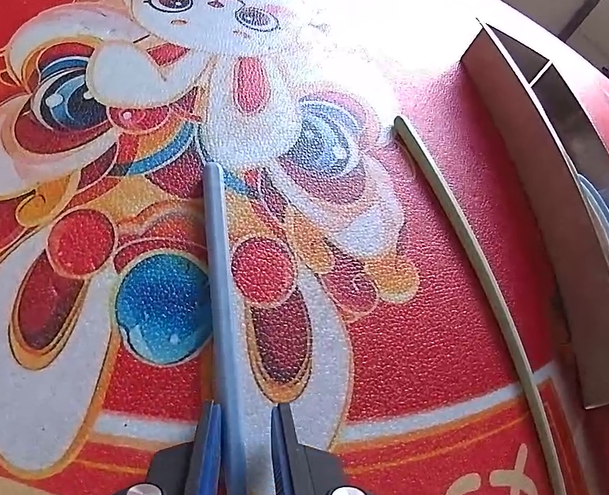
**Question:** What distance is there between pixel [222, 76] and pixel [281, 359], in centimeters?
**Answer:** roughly 14.0cm

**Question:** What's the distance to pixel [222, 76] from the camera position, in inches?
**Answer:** Maybe 7.9in.

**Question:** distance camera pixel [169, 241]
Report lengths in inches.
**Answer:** Around 5.8in.

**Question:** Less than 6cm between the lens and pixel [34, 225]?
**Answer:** no

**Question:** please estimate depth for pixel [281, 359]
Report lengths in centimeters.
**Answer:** Somewhere near 14.1cm.

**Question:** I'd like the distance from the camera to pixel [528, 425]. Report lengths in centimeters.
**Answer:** Pixel [528, 425] sits about 16.7cm away.

